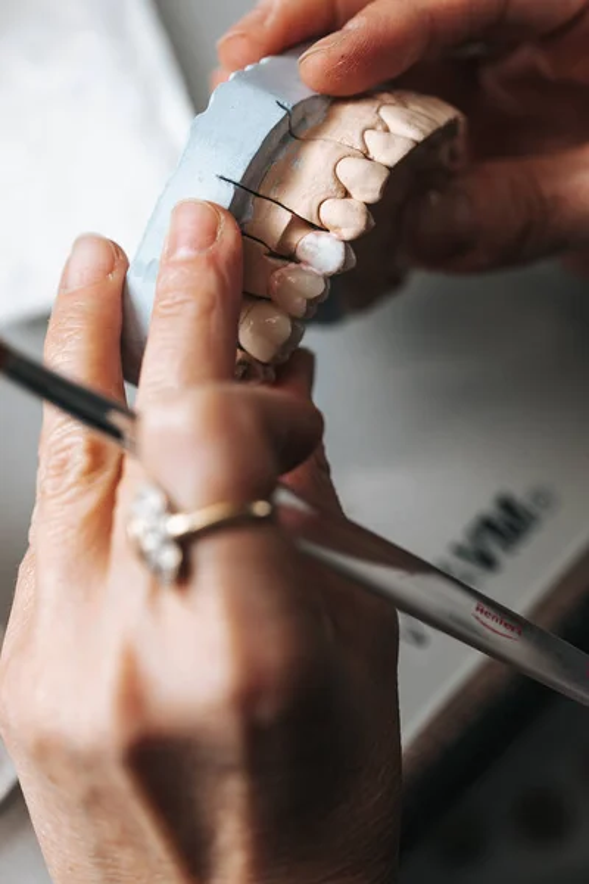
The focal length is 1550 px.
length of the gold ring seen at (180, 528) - 20 millimeters.
